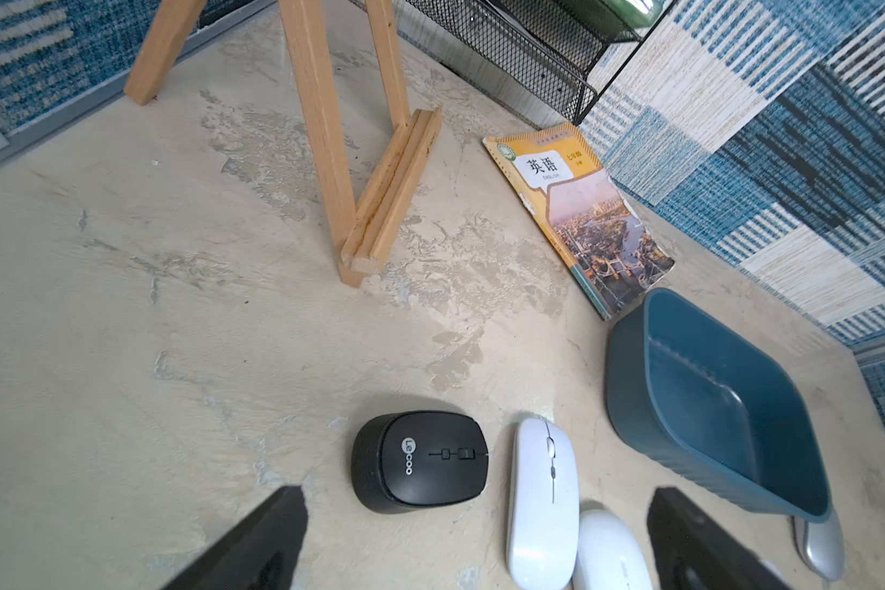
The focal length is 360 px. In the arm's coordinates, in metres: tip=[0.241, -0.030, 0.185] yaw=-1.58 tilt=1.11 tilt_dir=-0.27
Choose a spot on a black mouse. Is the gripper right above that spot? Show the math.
Black mouse: pixel (420, 460)
Where the gripper would land: (354, 531)
Error right in the image: about 0.029 m
Error up in the image: about 0.035 m
Image right, in the arm's axes = (cos(yaw), sin(yaw)) = (cos(-1.58), sin(-1.58)) = (-0.009, -1.000)
Image up, in the arm's axes = (-sin(yaw), cos(yaw)) = (1.000, -0.009)
Move = error right * image right + error up * image up = 0.029 * (-0.009, -1.000) + 0.035 * (1.000, -0.009) = (0.035, -0.029) m
Goal = tip + move = (0.241, -0.030) + (0.035, -0.029) = (0.276, -0.059) m
Length of the move = sqrt(0.035^2 + (-0.029)^2) = 0.045 m
Lined up (within 0.02 m)? 0.045 >= 0.02, so no
